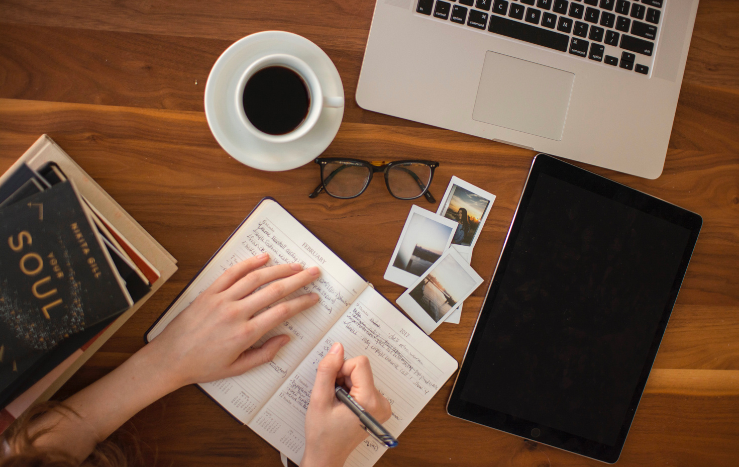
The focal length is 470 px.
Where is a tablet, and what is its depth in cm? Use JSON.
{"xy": [575, 312], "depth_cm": 54.8}
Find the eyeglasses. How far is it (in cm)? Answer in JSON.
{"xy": [362, 172], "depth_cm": 54.0}
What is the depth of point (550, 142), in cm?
53.9
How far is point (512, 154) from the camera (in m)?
0.558
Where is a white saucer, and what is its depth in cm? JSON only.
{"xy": [229, 111], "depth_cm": 45.7}
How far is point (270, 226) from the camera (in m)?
0.529
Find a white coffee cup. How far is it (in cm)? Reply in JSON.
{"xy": [309, 86], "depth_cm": 46.3}
